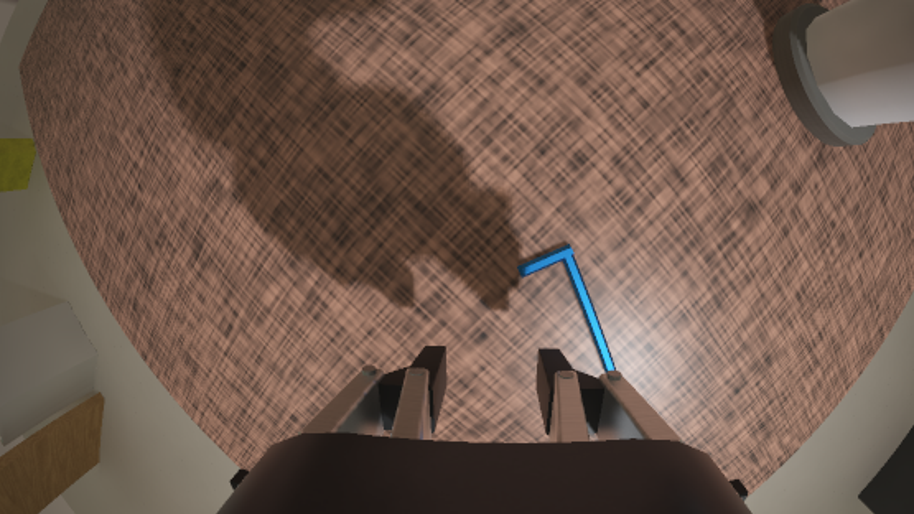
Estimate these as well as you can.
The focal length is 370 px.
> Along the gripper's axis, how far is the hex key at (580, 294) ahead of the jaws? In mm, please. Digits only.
35
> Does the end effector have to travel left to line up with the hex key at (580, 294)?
No.
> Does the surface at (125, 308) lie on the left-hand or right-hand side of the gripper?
left
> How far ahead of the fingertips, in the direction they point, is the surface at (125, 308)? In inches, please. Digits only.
1.7
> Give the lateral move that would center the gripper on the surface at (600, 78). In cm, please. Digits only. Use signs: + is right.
+5.0
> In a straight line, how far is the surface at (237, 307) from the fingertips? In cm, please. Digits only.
15.1
